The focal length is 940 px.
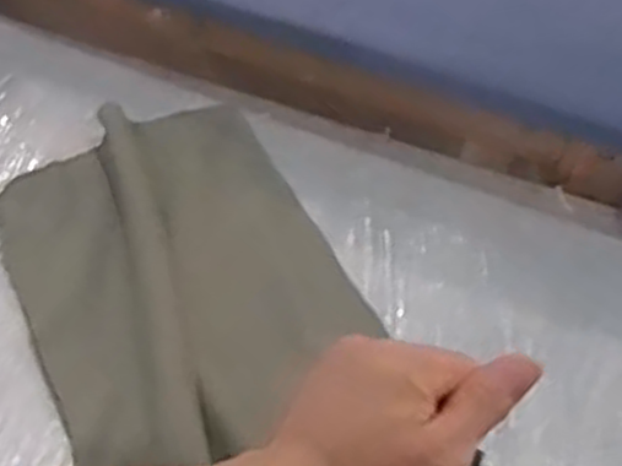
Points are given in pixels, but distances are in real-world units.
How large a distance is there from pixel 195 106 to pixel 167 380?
0.42m

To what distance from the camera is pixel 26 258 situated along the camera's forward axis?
3.338ft

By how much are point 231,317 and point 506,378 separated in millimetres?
549

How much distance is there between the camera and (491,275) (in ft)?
3.64

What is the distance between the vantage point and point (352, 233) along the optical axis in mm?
1119

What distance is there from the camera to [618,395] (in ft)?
3.32

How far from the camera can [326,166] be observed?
120.2cm

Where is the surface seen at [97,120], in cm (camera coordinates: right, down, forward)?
(-27.1, -14.1, 114.9)

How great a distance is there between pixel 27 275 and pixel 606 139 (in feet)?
2.17

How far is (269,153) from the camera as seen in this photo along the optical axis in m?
1.18

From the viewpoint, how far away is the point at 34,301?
99.0cm

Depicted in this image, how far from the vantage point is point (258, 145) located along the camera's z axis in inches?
46.93

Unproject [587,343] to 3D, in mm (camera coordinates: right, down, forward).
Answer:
(278, 113, 1054)

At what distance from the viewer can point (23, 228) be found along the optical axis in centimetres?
103.5

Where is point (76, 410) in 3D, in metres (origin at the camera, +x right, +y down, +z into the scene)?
(-0.233, 0.173, 0.912)
